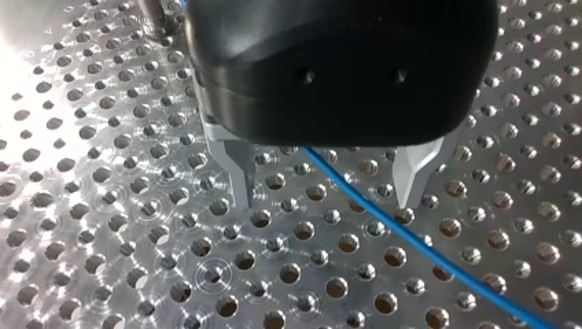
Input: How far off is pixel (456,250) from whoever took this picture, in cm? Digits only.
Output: 17.7
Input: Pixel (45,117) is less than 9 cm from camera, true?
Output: No
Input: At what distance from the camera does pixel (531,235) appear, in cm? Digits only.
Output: 18.0
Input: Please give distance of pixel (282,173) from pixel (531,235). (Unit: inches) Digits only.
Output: 4.4
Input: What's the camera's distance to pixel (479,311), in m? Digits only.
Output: 0.165
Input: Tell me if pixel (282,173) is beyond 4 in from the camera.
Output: Yes
